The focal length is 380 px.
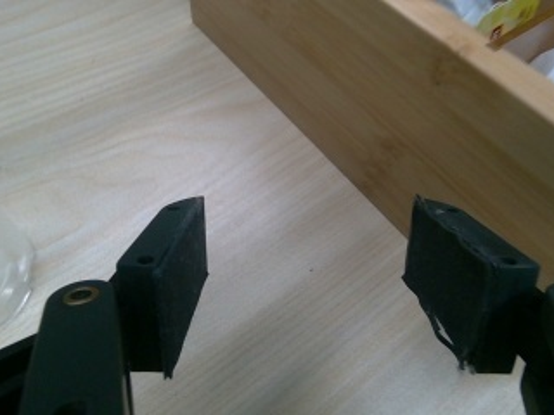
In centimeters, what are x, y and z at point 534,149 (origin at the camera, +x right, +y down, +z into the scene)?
(6.4, -1.4, 9.3)

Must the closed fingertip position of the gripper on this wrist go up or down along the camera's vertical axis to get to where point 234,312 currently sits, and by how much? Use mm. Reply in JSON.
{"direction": "down", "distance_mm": 30}

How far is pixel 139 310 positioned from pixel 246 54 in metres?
0.149

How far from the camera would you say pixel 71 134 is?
0.167 m

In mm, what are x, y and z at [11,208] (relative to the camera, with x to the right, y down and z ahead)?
(-104, 0, 146)

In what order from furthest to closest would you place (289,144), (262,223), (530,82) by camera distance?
(289,144)
(262,223)
(530,82)

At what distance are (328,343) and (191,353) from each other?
0.153 feet

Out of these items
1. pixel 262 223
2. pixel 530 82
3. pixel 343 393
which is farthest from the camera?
pixel 262 223

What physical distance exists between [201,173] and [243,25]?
0.237ft

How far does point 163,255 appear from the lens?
7.1 centimetres

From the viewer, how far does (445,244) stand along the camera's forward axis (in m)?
0.081

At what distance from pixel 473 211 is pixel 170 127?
0.130m

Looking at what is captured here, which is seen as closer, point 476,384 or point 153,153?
point 476,384

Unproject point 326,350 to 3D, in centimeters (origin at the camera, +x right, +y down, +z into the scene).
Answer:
(1.7, 4.9, 12.9)

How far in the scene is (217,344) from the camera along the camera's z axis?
0.127 m

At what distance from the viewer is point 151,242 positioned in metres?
0.075

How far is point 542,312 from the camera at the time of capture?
0.213 ft

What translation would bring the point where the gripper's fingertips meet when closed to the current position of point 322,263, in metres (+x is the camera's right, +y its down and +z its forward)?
(0.008, 0.014, 0.032)

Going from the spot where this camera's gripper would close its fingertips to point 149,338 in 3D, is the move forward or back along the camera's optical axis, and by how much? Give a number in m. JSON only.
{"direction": "back", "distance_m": 0.045}

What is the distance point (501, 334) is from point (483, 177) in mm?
54

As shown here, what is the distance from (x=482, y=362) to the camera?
7.2 cm

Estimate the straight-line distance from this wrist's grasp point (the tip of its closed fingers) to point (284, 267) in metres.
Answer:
0.034

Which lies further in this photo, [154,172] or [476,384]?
[154,172]

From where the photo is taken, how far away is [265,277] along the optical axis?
14.1 cm

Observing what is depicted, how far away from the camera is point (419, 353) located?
0.131 m

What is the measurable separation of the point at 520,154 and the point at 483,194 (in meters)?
0.018

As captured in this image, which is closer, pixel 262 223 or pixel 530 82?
pixel 530 82
